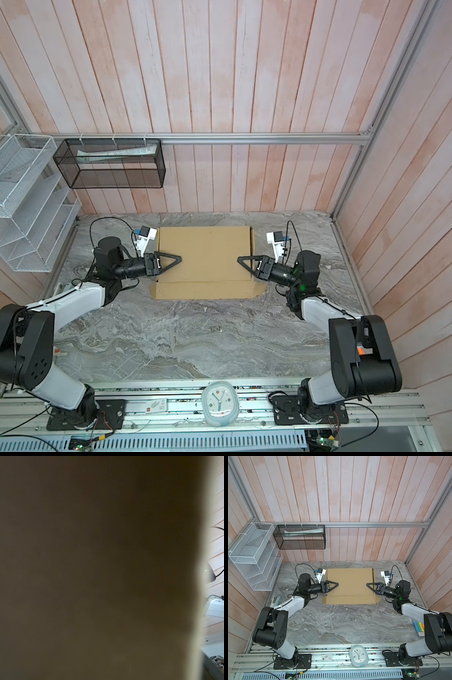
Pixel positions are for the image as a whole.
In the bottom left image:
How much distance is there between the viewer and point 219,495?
54.4 centimetres

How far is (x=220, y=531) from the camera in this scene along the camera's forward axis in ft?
1.86

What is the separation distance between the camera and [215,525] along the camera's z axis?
1.877 feet

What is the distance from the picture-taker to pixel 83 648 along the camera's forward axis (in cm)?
6.7

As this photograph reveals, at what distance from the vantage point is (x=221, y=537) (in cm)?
57.0

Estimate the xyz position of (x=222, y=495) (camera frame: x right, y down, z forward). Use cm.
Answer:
(53.8, -33.0, 53.8)

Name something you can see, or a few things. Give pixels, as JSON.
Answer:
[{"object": "paper box", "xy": [80, 564]}]

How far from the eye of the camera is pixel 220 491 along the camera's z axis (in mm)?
540

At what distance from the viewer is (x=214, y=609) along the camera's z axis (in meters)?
0.35

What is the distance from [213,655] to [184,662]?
499 mm

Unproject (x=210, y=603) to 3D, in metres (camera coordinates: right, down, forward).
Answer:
(0.316, 0.107, 0.354)

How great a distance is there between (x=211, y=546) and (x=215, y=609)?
0.39 m

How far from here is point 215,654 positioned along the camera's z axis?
0.37 meters
